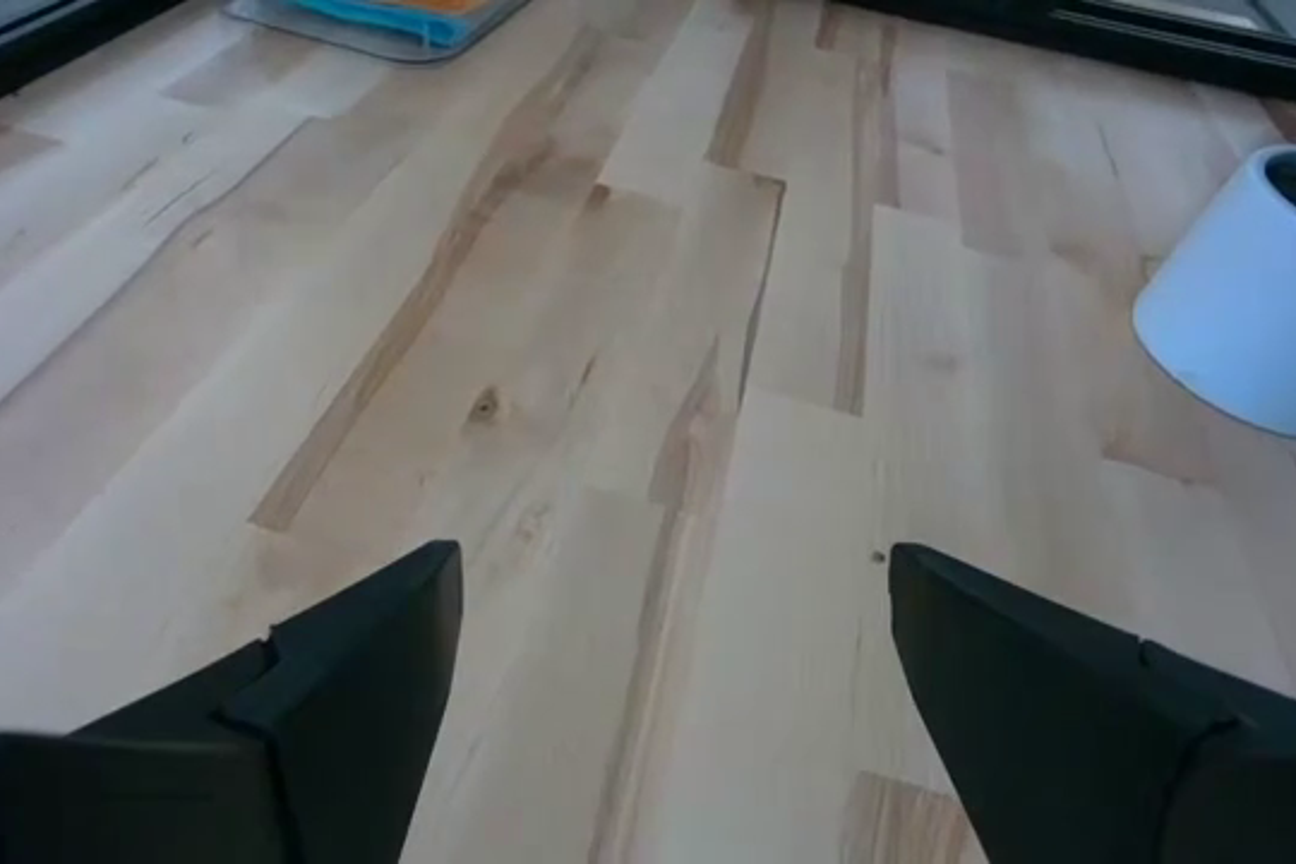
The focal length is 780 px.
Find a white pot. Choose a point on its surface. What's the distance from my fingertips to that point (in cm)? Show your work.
Where the fingertips would meet: pixel (678, 574), depth ≈ 11.0 cm
White pot: pixel (1270, 313), depth ≈ 28.8 cm
Forward = object depth − fingertip depth = 28.8 − 11.0 = 17.8 cm
Right of the fingertips ≈ 23.9 cm
Down from the fingertips ≈ -6.6 cm
Distance = √(forward² + right² + down²) = √(17.8² + 23.9² + (-6.6)²) = 30.5 cm
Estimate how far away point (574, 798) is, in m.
0.18
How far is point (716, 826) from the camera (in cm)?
18.5
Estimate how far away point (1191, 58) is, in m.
0.54
